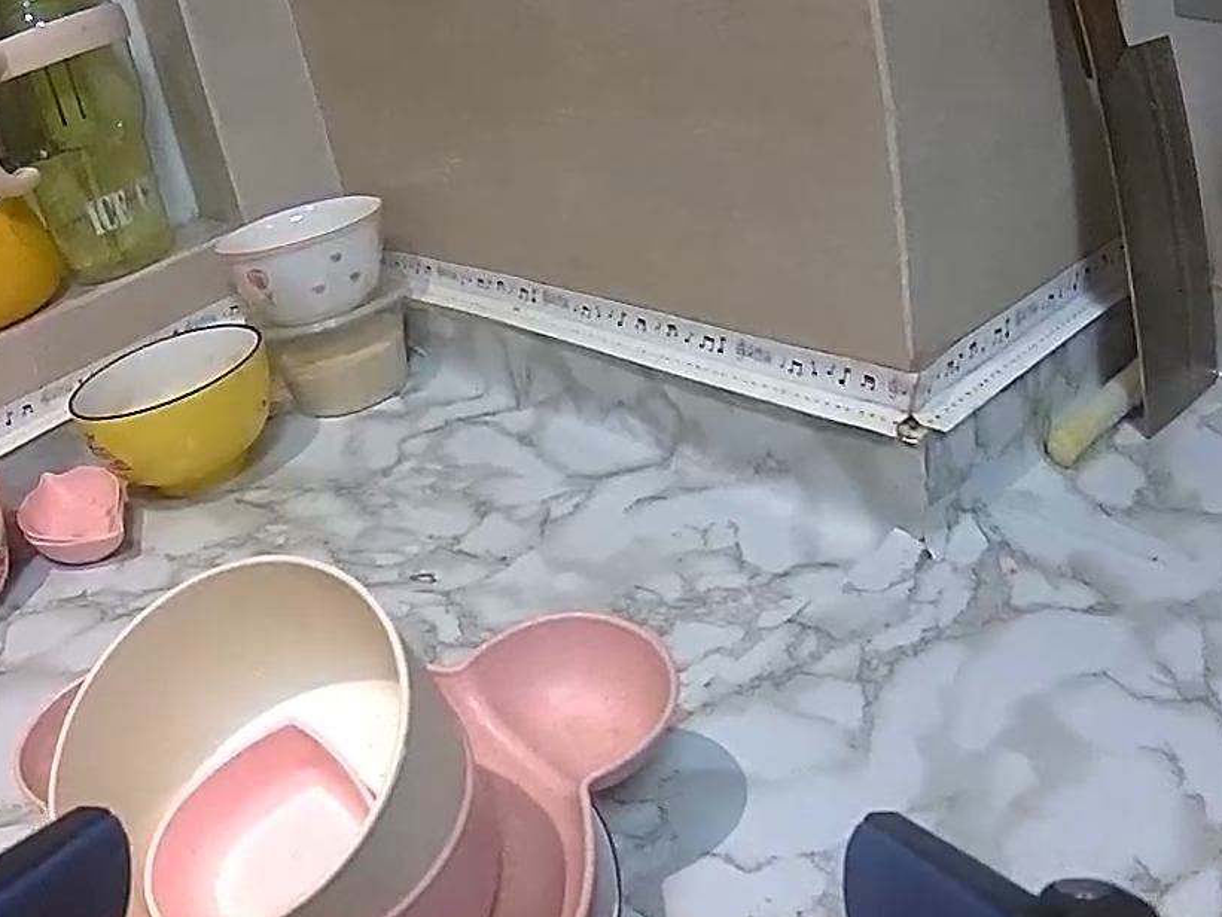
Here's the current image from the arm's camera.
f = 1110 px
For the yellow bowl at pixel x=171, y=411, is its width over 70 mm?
Yes
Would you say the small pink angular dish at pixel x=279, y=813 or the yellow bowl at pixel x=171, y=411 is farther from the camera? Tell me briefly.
The yellow bowl, I'd say.
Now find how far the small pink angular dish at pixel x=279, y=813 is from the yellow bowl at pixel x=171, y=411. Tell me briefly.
About 361 mm apart.
